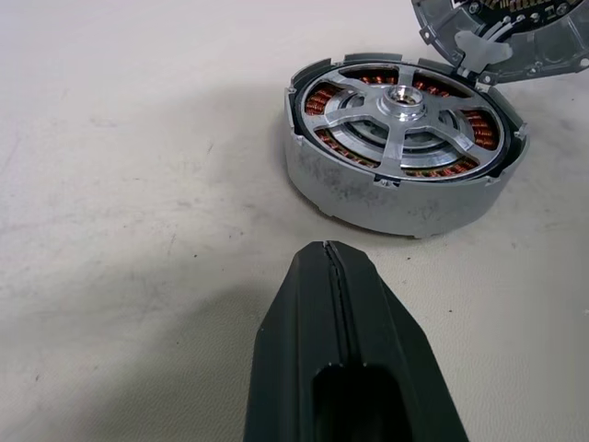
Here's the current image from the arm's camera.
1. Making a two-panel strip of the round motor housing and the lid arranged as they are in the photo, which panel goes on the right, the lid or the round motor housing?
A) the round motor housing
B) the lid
B
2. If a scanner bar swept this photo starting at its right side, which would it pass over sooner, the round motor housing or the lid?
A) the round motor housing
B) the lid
B
